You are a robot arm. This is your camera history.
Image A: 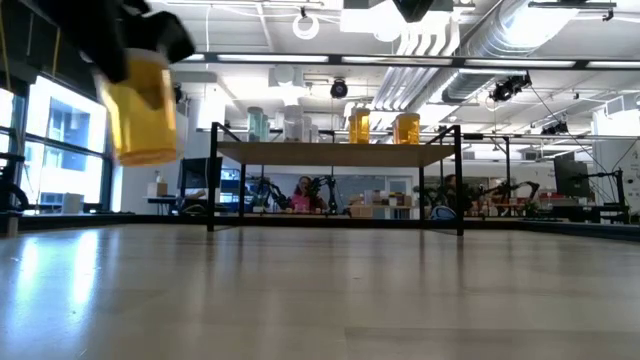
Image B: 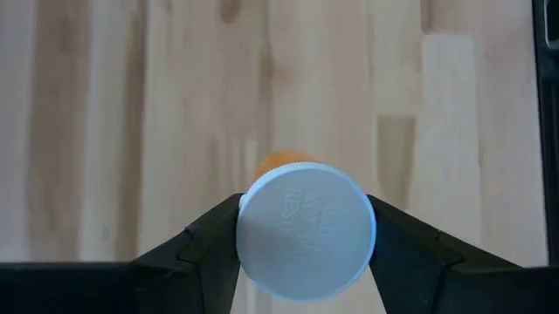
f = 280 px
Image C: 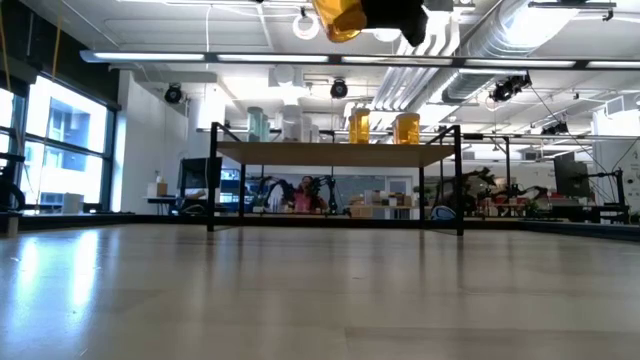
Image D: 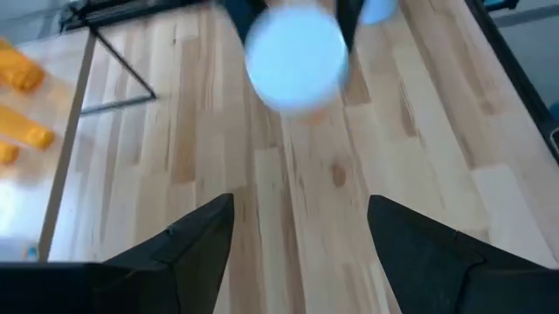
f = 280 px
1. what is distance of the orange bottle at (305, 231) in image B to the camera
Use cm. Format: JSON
{"answer_cm": 9}
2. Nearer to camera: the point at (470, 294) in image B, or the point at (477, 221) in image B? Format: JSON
{"answer": "point at (470, 294) in image B"}
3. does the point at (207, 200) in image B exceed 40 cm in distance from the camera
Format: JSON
{"answer": false}
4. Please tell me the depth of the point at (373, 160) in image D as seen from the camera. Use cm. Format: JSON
{"answer_cm": 37}
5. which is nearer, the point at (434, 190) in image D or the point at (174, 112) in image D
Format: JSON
{"answer": "point at (434, 190) in image D"}
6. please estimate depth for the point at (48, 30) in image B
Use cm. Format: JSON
{"answer_cm": 22}
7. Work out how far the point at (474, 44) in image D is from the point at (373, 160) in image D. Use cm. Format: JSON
{"answer_cm": 24}
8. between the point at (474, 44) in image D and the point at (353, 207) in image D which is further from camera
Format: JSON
{"answer": "point at (474, 44) in image D"}
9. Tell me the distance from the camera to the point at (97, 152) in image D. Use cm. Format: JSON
{"answer_cm": 46}
